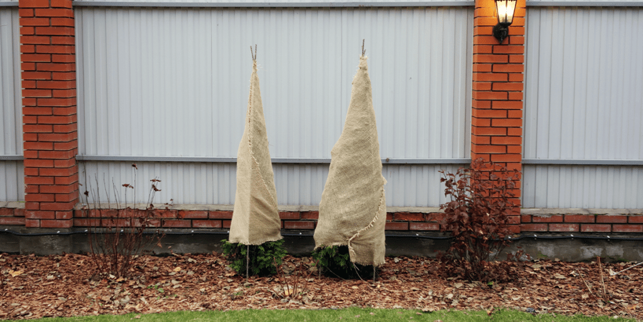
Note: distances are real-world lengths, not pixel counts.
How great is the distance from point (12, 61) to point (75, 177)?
140cm

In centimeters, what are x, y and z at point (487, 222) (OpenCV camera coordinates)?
(146, 54, 466)

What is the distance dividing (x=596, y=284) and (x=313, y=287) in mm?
2621

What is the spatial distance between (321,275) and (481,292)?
146cm

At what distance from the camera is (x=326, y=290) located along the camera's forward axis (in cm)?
464

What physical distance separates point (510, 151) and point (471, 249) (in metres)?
1.19

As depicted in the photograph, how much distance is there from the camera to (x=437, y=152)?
223 inches

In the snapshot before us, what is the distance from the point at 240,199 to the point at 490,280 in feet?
7.92

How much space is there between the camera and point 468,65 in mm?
5539

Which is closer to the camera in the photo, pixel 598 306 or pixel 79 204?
pixel 598 306

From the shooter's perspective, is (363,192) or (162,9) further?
(162,9)

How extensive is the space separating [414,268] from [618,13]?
11.0 feet

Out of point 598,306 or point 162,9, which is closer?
point 598,306

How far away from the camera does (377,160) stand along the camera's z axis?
4.66 meters

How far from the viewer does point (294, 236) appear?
5664 mm

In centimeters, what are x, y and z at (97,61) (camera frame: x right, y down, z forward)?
(-240, -106, 566)

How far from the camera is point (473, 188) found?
4.73m

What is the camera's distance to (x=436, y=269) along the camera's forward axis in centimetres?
529

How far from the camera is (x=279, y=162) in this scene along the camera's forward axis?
5.70 metres

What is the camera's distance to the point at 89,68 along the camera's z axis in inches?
223

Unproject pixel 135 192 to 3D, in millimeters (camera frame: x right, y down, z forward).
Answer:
(-2034, 341, 5801)
